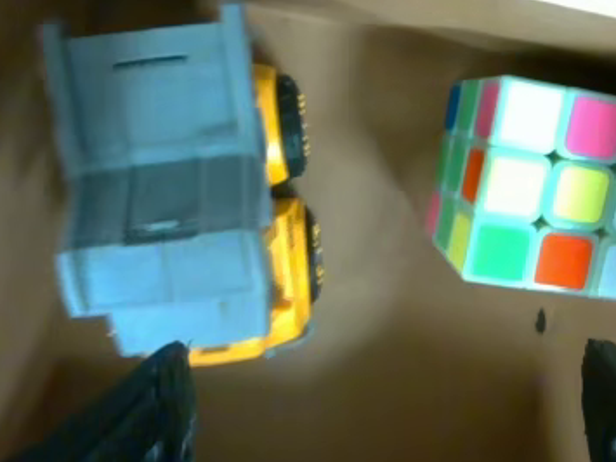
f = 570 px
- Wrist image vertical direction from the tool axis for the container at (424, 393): down
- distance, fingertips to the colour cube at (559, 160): 8.7 cm
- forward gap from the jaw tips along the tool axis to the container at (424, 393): 9.3 cm
